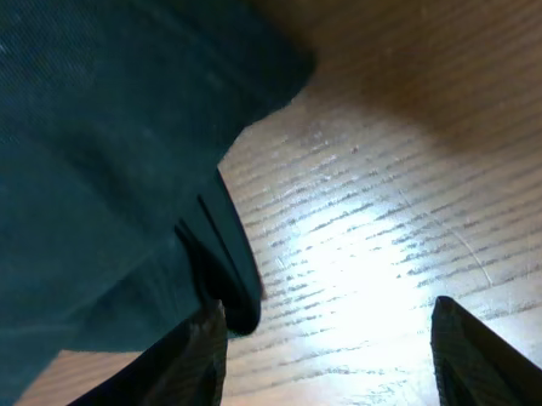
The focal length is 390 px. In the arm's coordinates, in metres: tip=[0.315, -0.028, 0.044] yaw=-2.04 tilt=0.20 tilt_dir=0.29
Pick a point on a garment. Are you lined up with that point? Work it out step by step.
Garment: pixel (115, 67)
Going straight down, the gripper lands at: (347, 235)
Error right in the picture ≈ -0.083 m
Error up in the picture ≈ 0.061 m
Picture right, in the arm's axes = (cos(yaw), sin(yaw)) = (cos(-2.04), sin(-2.04)) = (-0.452, -0.892)
Picture up, in the arm's axes = (-sin(yaw), cos(yaw)) = (0.892, -0.452)
Move = error right · picture right + error up · picture up = -0.083 · (-0.452, -0.892) + 0.061 · (0.892, -0.452) = (0.092, 0.046) m
New position = tip + move = (0.315, -0.028) + (0.092, 0.046) = (0.407, 0.018) m
Distance to move = √(0.092² + 0.046²) = 0.103 m
Lined up (within 0.02 m)? 0.103 ≥ 0.02, so no
